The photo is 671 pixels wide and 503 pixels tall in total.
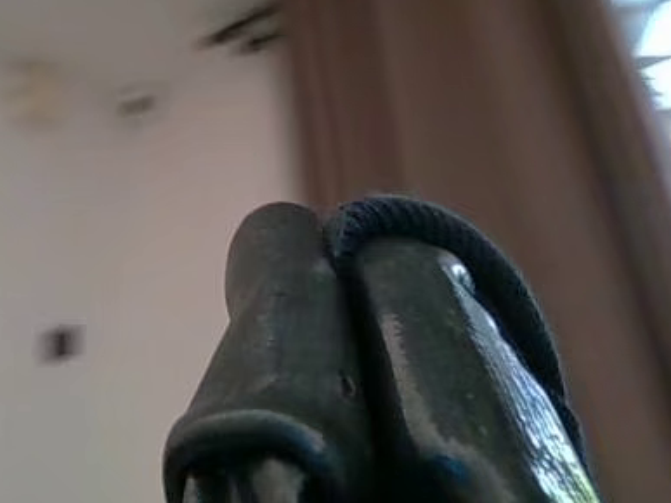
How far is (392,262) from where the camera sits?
76 millimetres

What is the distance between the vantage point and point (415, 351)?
64 mm

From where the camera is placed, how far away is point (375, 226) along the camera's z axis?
0.272ft

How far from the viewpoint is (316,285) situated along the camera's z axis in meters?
0.073

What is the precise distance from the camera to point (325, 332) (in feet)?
0.215

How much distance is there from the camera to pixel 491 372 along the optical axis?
63 millimetres
